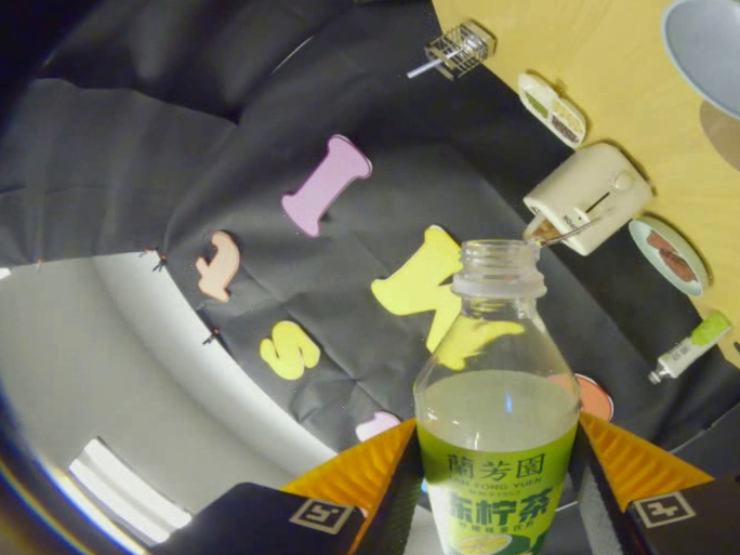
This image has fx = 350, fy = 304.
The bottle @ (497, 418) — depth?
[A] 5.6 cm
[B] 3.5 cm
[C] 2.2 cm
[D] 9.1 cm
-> D
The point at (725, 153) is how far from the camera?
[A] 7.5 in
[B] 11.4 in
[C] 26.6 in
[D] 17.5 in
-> A
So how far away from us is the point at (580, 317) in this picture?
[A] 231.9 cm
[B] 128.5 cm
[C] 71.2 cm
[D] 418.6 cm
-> C
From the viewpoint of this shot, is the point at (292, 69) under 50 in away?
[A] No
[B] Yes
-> B
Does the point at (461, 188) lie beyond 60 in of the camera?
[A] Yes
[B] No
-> B
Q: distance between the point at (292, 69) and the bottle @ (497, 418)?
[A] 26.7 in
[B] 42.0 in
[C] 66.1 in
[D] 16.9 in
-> B
